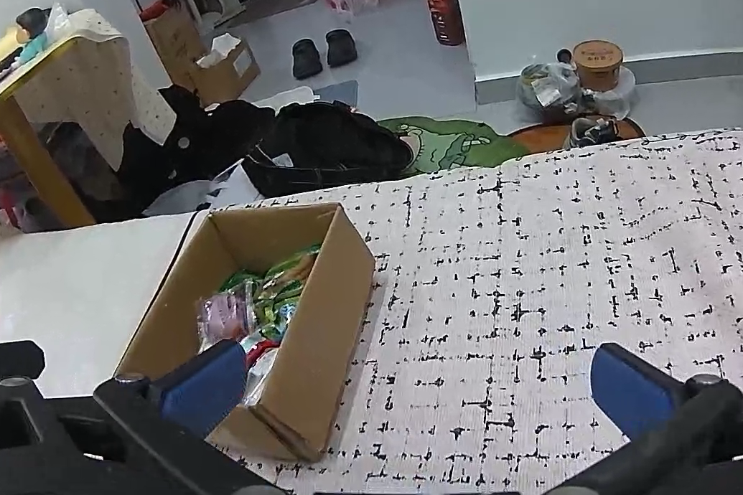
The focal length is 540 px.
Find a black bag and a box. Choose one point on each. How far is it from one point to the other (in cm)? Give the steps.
Black bag: pixel (321, 143), depth ≈ 125.8 cm
Box: pixel (288, 425), depth ≈ 34.8 cm
Gap in the image plane ≈ 34.9 cm
Depth gap = 125.8 - 34.8 = 91.0 cm
Total distance = √(gap in the image plane² + depth gap²) = √(34.9² + 91.0²) = 97.5 cm
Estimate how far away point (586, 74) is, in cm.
130.6
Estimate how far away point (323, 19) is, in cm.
244.9
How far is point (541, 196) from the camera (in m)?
0.534
